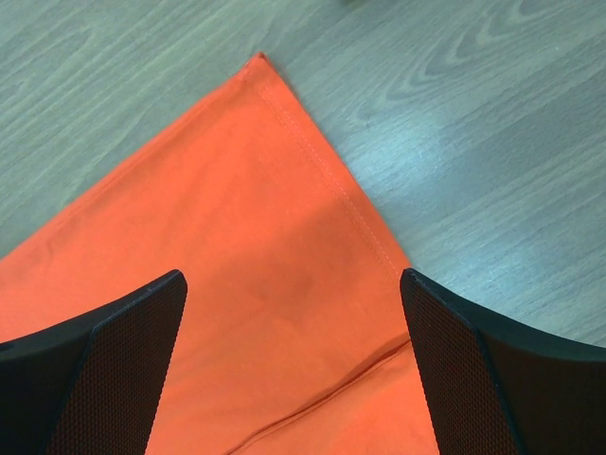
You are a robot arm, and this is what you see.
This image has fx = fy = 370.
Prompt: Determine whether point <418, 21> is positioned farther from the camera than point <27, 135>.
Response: no

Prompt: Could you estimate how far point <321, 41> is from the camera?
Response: In camera coordinates, point <321, 41> has a depth of 249 millimetres.

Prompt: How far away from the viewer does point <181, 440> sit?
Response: Point <181, 440> has a depth from the camera of 279 millimetres.

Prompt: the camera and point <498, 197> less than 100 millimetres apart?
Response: no

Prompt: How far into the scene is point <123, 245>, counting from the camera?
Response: The z-distance from the camera to point <123, 245> is 276 millimetres.

